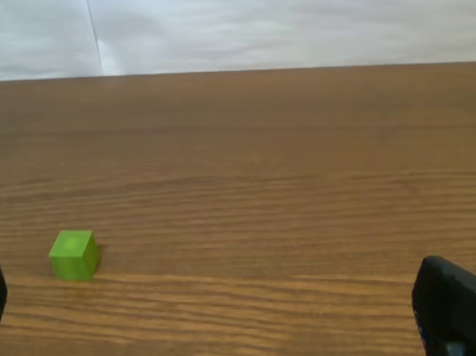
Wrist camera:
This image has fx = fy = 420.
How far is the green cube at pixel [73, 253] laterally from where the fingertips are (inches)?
left by 4.3 inches
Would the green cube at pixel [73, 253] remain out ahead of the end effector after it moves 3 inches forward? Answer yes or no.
yes
